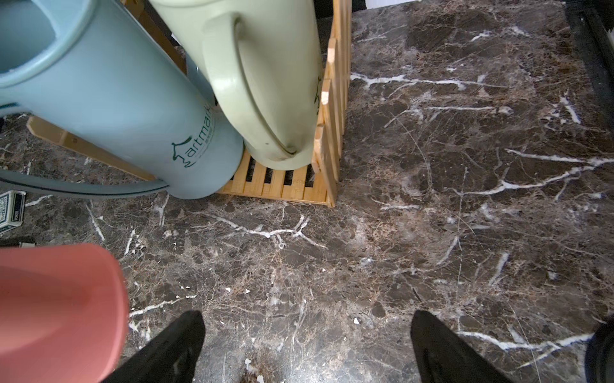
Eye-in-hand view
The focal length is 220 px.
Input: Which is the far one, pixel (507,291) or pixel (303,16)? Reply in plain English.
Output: Seen from the camera, of pixel (507,291) and pixel (303,16) the further one is pixel (507,291).
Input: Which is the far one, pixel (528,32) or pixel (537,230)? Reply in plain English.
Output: Seen from the camera, of pixel (528,32) and pixel (537,230) the further one is pixel (528,32).
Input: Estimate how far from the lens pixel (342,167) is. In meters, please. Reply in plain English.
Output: Pixel (342,167) is at a depth of 0.322m.
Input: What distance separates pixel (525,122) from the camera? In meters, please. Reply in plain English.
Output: From where the picture was taken, pixel (525,122) is about 0.289m away.
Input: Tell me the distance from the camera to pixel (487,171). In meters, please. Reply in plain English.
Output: The scene depth at pixel (487,171) is 0.283m.
